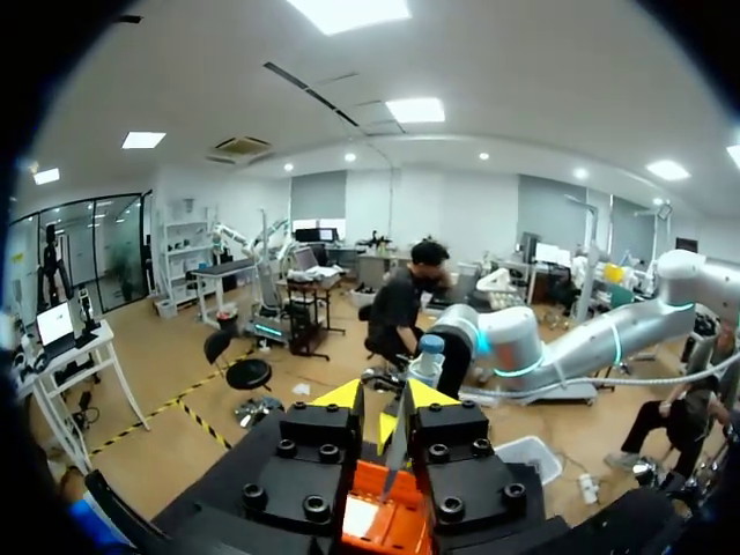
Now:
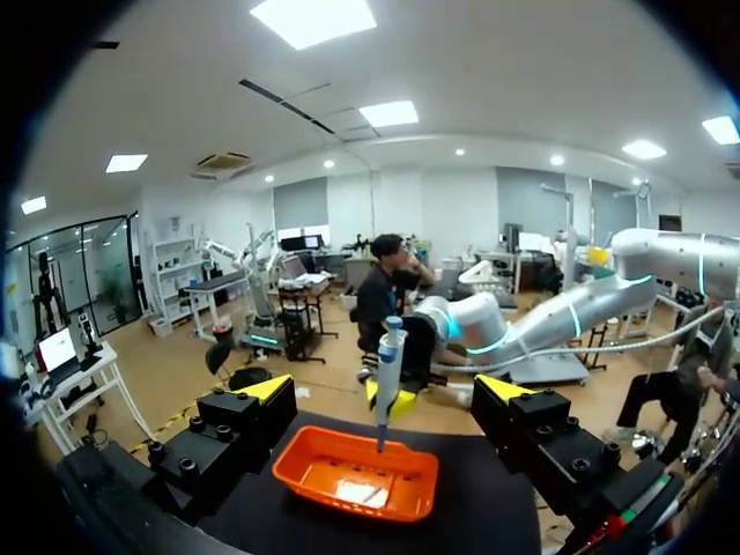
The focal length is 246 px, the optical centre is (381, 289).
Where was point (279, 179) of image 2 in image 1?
[298, 169]
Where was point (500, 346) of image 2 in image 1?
[534, 370]
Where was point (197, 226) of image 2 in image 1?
[211, 209]
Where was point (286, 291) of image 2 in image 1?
[295, 283]
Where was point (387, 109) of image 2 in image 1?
[414, 105]
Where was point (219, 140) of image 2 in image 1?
[239, 124]
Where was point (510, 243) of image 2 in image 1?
[527, 253]
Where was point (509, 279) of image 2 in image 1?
[523, 289]
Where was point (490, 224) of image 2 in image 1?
[508, 232]
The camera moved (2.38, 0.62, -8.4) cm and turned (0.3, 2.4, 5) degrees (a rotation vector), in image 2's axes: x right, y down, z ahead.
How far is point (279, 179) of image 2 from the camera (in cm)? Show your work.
In image 1: (298, 169)
Lens distortion: too large to triangulate
Depth by eye ≈ 478.9 cm
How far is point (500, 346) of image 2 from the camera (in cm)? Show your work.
In image 1: (534, 370)
Lens distortion: too large to triangulate
Depth by eye ≈ 44.7 cm
